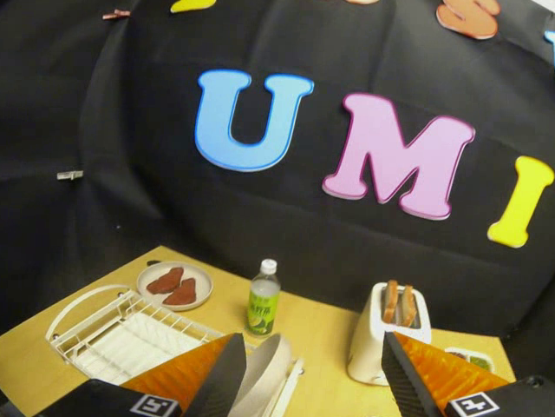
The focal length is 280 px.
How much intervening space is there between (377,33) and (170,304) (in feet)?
3.11

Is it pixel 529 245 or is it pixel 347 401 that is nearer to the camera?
pixel 347 401

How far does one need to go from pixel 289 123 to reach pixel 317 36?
31.0cm

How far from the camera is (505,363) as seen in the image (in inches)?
17.34

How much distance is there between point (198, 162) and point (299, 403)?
2.424 ft

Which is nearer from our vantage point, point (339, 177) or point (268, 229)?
point (339, 177)

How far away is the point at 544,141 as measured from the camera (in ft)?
1.75

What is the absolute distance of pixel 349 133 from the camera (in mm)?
686

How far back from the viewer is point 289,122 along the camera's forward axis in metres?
0.72

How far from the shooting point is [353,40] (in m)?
0.62

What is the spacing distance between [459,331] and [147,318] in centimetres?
94.9

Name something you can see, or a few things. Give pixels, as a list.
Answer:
- white wire dish rack (132, 334)
- toaster (378, 329)

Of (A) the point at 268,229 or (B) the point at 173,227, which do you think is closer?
(A) the point at 268,229

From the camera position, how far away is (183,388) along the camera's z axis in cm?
8.4

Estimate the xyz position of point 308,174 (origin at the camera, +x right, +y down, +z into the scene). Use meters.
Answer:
(0.079, -0.103, 0.736)

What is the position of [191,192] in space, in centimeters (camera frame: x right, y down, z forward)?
(-26.5, -5.8, 84.2)

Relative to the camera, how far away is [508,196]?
60.6 centimetres

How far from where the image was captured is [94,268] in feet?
3.08
